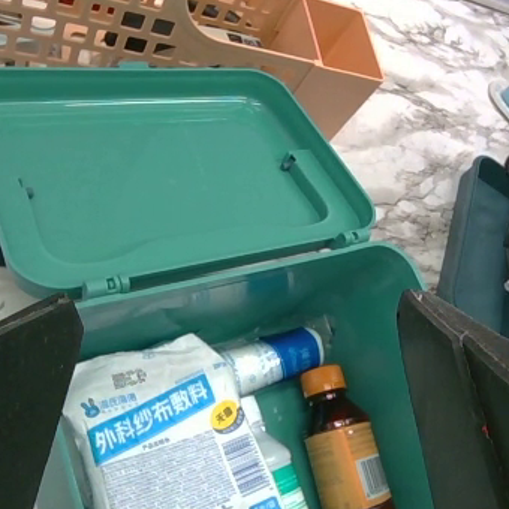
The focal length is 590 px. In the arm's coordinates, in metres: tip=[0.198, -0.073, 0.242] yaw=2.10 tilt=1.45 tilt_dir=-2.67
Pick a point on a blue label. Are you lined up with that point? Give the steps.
Blue label: at (142, 424)
Going straight down, the gripper lands at: (104, 435)
Offset right in the image ≈ 0.018 m
Offset up in the image ≈ 0.008 m
Image right, in the arm's axes = (cos(yaw), sin(yaw)) = (cos(2.10), sin(2.10)) = (-0.505, 0.863)
Image up, in the arm's axes = (-sin(yaw), cos(yaw)) = (-0.863, -0.505)
Move = offset right × image right + offset up × image up = 0.018 × (-0.505, 0.863) + 0.008 × (-0.863, -0.505) = (-0.016, 0.011) m
New position = tip + move = (0.198, -0.073) + (-0.016, 0.011) = (0.182, -0.062) m
Length of the move = √((-0.016)² + 0.011²) = 0.019 m
Lined up (within 0.02 m)? 0.019 < 0.02, so yes
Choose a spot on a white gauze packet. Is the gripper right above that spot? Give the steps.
White gauze packet: at (186, 496)
Going straight down, the gripper lands at: (104, 435)
Offset right in the image ≈ 0.042 m
Offset up in the image ≈ -0.023 m
Image right, in the arm's axes = (cos(yaw), sin(yaw)) = (cos(2.10), sin(2.10)) = (-0.505, 0.863)
Image up, in the arm's axes = (-sin(yaw), cos(yaw)) = (-0.863, -0.505)
Move = offset right × image right + offset up × image up = 0.042 × (-0.505, 0.863) + (-0.023) × (-0.863, -0.505) = (-0.001, 0.048) m
New position = tip + move = (0.198, -0.073) + (-0.001, 0.048) = (0.197, -0.025) m
Length of the move = √((-0.001)² + 0.048²) = 0.048 m
Lined up (within 0.02 m)? 0.048 ≥ 0.02, so no
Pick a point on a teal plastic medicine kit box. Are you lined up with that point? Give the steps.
Teal plastic medicine kit box: at (178, 199)
Going straight down, the gripper lands at: (104, 435)
Offset right in the image ≈ 0.023 m
Offset up in the image ≈ 0.134 m
Image right, in the arm's axes = (cos(yaw), sin(yaw)) = (cos(2.10), sin(2.10)) = (-0.505, 0.863)
Image up, in the arm's axes = (-sin(yaw), cos(yaw)) = (-0.863, -0.505)
Move = offset right × image right + offset up × image up = 0.023 × (-0.505, 0.863) + 0.134 × (-0.863, -0.505) = (-0.127, -0.048) m
New position = tip + move = (0.198, -0.073) + (-0.127, -0.048) = (0.071, -0.121) m
Length of the move = √((-0.127)² + (-0.048)²) = 0.136 m
Lined up (within 0.02 m)? 0.136 ≥ 0.02, so no
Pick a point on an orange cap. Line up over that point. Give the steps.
Orange cap: at (322, 379)
Going straight down, the gripper lands at: (104, 435)
Offset right in the image ≈ 0.143 m
Offset up in the image ≈ 0.059 m
Image right, in the arm's axes = (cos(yaw), sin(yaw)) = (cos(2.10), sin(2.10)) = (-0.505, 0.863)
Image up, in the arm's axes = (-sin(yaw), cos(yaw)) = (-0.863, -0.505)
Move = offset right × image right + offset up × image up = 0.143 × (-0.505, 0.863) + 0.059 × (-0.863, -0.505) = (-0.123, 0.094) m
New position = tip + move = (0.198, -0.073) + (-0.123, 0.094) = (0.075, 0.021) m
Length of the move = √((-0.123)² + 0.094²) = 0.155 m
Lined up before moving (within 0.02 m)? 0.155 ≥ 0.02, so no
